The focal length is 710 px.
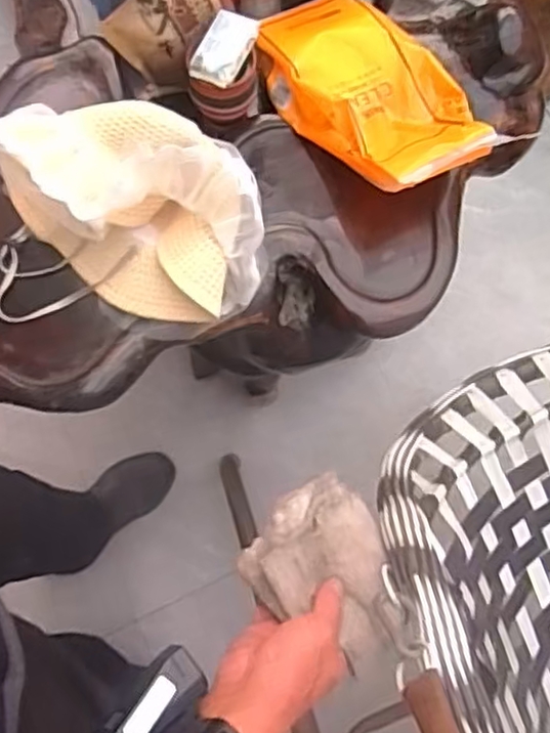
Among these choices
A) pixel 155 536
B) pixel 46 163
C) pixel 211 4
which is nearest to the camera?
pixel 46 163

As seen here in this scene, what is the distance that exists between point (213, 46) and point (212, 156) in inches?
6.21

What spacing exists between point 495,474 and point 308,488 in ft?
0.882

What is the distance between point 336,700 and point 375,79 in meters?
0.994

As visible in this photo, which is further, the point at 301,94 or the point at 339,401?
the point at 339,401

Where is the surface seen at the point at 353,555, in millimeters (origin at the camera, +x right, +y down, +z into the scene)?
(66, 154, 612)

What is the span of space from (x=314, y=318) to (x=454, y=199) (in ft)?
0.689

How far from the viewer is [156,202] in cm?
70.7

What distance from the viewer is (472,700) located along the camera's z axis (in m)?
0.541

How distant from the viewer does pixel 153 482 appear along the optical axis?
1.284 m

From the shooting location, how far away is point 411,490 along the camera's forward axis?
0.715 m

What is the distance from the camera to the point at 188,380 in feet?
4.414

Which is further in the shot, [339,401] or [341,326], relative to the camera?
[339,401]

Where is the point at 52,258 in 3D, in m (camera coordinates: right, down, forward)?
(-0.236, -0.117, 0.740)

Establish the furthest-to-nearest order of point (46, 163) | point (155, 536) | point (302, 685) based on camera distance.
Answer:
point (155, 536) → point (46, 163) → point (302, 685)

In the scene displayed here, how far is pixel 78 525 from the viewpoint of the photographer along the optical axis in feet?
3.167

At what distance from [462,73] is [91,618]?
107.4 cm

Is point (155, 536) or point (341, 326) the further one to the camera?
point (155, 536)

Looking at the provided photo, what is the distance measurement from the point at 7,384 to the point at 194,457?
64.5cm

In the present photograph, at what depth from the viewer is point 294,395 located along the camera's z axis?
4.464 ft

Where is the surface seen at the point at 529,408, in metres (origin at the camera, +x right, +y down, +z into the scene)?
(0.299, 0.046, 0.845)

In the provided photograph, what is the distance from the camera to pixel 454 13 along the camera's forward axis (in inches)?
32.48

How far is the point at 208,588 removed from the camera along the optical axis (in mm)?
1318
